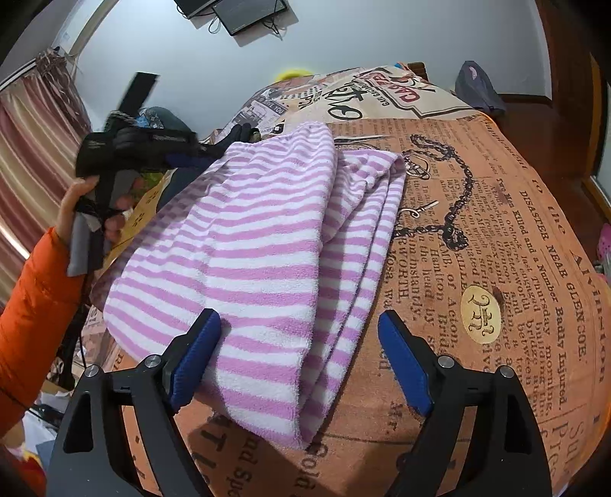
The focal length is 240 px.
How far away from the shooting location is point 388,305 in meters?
0.126

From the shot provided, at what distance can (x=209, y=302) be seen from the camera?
120mm

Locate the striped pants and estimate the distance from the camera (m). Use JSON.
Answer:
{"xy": [267, 244], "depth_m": 0.131}

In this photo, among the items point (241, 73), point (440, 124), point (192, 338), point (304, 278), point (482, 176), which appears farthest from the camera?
point (241, 73)

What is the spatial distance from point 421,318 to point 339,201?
97 millimetres

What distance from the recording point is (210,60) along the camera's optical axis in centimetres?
110.9

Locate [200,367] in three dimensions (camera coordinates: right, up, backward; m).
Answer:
(-0.040, -0.046, -0.082)

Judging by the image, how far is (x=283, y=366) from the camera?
85 mm

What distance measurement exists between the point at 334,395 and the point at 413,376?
4.0 centimetres

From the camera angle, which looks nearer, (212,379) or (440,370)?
(440,370)

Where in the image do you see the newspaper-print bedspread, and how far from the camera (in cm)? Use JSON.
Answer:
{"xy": [496, 237], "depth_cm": 14.3}

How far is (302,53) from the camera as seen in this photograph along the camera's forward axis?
1.080 m

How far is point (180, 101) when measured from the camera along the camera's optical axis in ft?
4.434

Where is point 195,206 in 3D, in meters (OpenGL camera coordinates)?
(-0.090, 0.041, -0.189)

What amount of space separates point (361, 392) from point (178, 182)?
530 millimetres

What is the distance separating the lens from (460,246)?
0.148 m

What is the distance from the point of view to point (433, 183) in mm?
209

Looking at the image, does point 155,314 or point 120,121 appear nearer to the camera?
point 155,314

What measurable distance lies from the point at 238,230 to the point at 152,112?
72.25 inches
